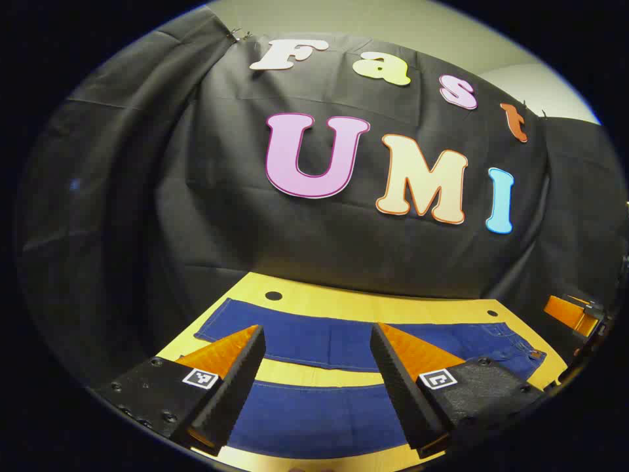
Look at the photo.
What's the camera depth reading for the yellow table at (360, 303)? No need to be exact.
60 centimetres.

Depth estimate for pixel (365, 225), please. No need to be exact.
61 centimetres.

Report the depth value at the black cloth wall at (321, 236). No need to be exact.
64 centimetres.

